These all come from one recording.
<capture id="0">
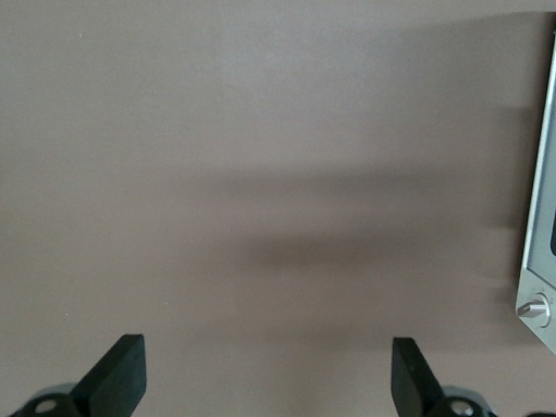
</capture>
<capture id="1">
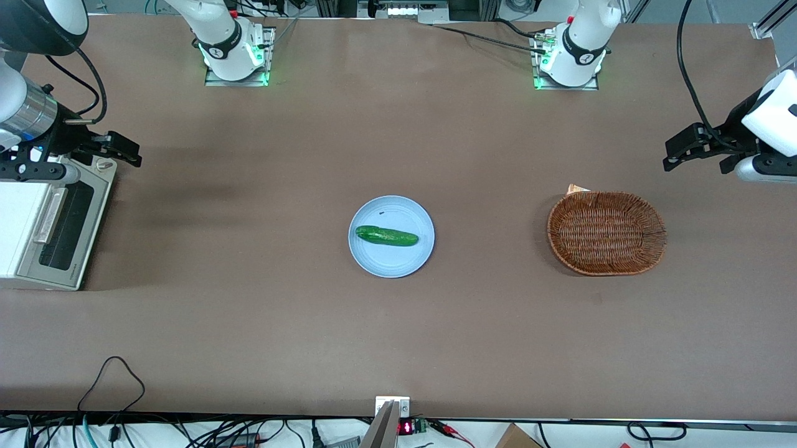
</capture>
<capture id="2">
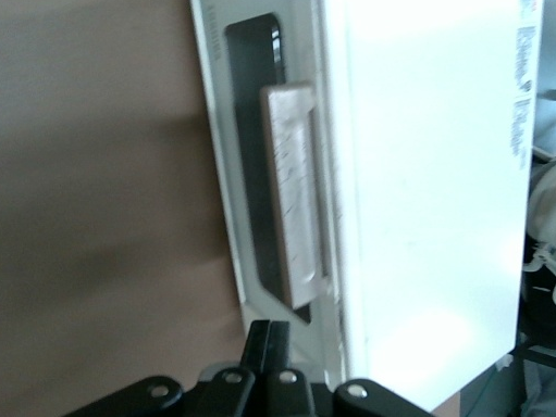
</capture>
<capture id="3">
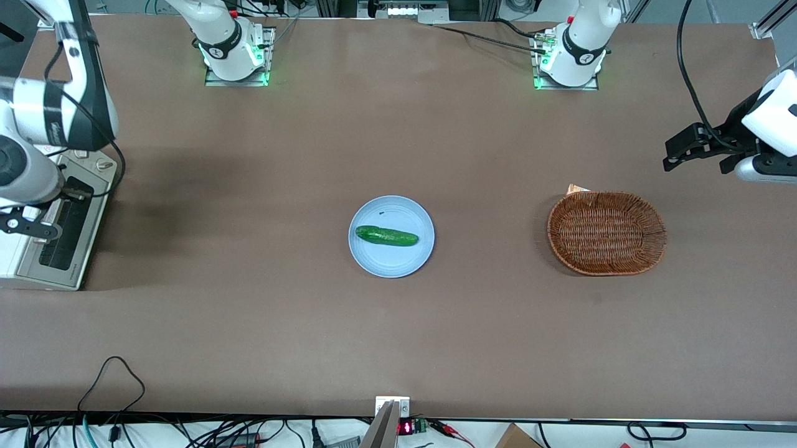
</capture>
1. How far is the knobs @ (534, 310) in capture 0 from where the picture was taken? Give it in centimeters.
44.1
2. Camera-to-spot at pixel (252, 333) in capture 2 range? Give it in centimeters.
13.8
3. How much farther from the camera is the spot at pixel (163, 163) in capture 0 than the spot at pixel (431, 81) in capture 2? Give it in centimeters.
26.1
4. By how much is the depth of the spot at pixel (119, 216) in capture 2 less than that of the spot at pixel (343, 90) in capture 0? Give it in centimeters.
10.0
